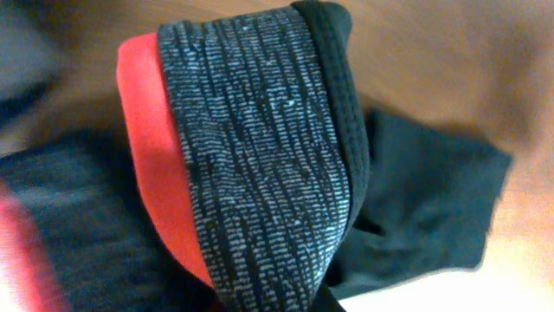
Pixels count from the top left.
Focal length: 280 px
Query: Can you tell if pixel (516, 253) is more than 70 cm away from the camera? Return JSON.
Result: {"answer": false}
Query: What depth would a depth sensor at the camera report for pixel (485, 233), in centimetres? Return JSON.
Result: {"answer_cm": 38.0}
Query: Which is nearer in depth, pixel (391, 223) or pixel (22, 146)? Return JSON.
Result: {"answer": "pixel (22, 146)"}
